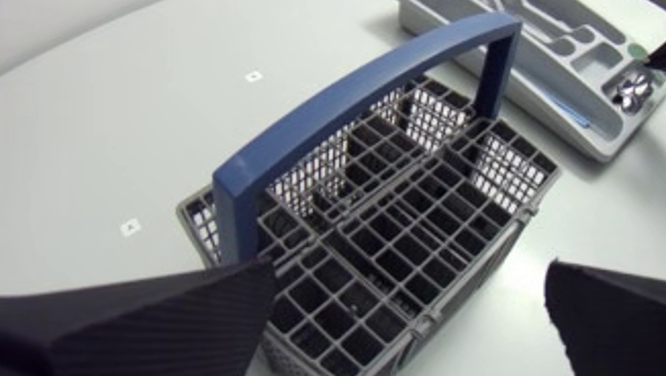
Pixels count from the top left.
Pixel (31, 11) — depth? Tell me briefly.
52.7 centimeters, roughly.
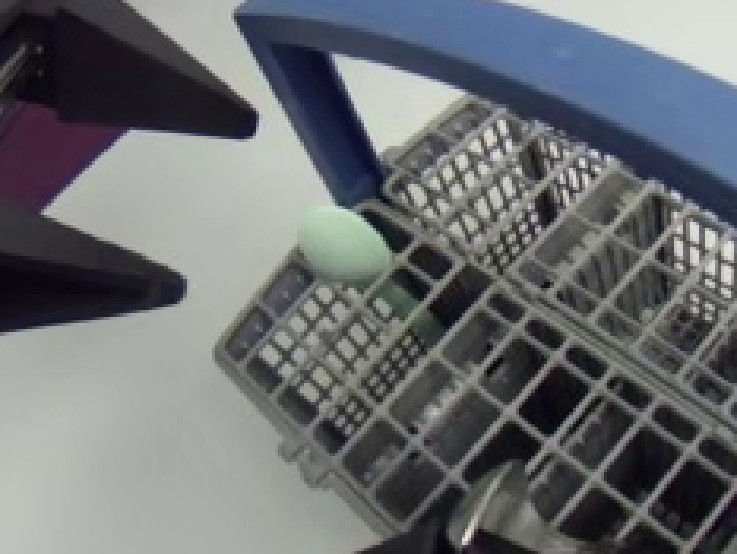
Pixel (90, 447) — depth? Tell me briefly.
39.8 centimeters, roughly.
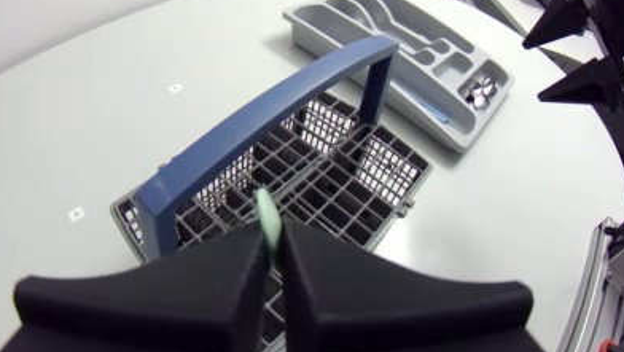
Pixel (195, 191) — depth? Tell me briefly.
14.7 centimeters, roughly.
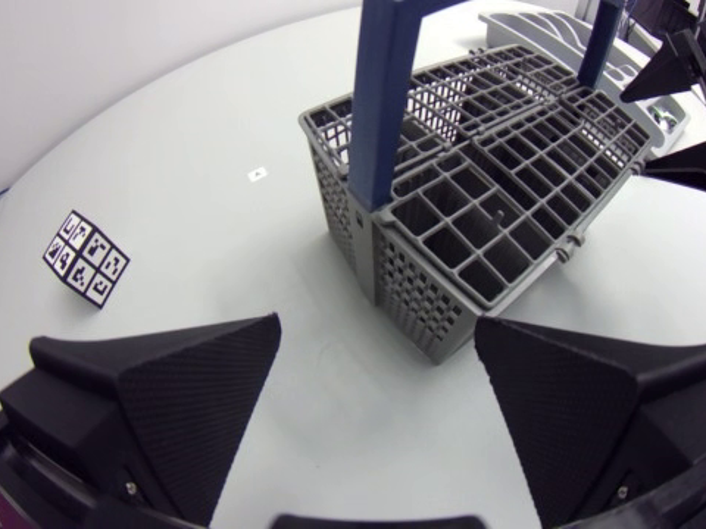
Pixel (339, 357) — depth? Tell me briefly.
23.2 centimeters, roughly.
